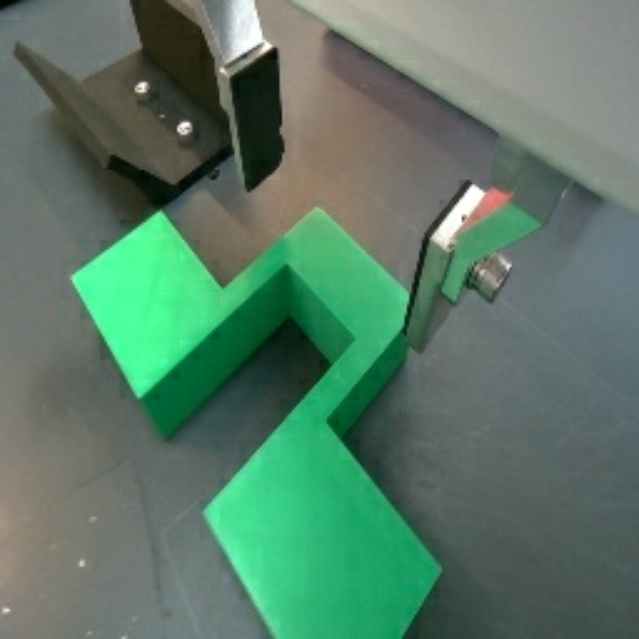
Of point [198, 305] and point [33, 68], the one sitting further away is point [33, 68].
Relative to the camera, point [260, 178] sits at a depth of 7.1 in.
In camera coordinates, point [607, 410] has a depth of 6.7 in.
From the viewpoint of this photo, point [255, 300] is 6.5 in away.
